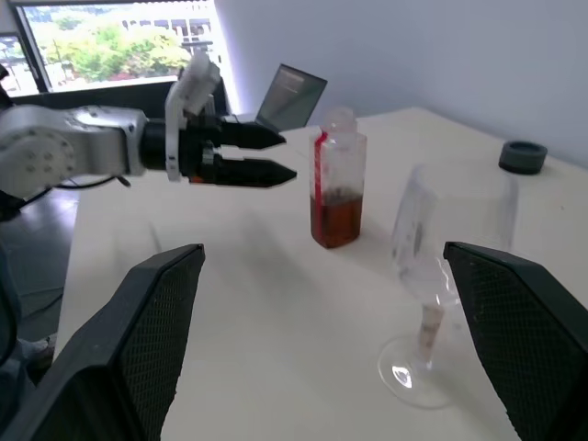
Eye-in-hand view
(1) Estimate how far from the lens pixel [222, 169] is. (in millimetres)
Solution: 323 mm
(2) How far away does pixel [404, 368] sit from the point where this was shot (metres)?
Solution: 0.286 m
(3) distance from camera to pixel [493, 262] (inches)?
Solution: 3.1 in
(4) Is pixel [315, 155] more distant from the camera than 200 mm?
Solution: yes
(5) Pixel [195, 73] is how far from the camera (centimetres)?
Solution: 28.1 cm
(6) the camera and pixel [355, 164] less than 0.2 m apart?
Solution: no
